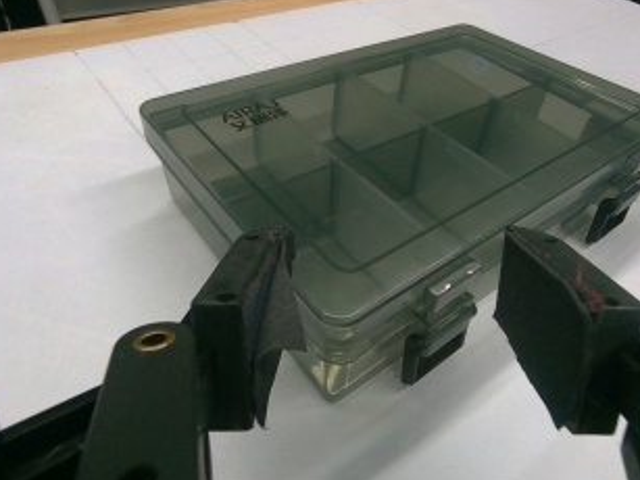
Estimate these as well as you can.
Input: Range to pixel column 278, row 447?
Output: 139 millimetres
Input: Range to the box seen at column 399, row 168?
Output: 199 millimetres
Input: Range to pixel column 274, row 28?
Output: 365 millimetres
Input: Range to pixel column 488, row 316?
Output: 175 millimetres
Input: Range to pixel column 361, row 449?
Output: 138 millimetres
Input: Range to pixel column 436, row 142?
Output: 190 millimetres
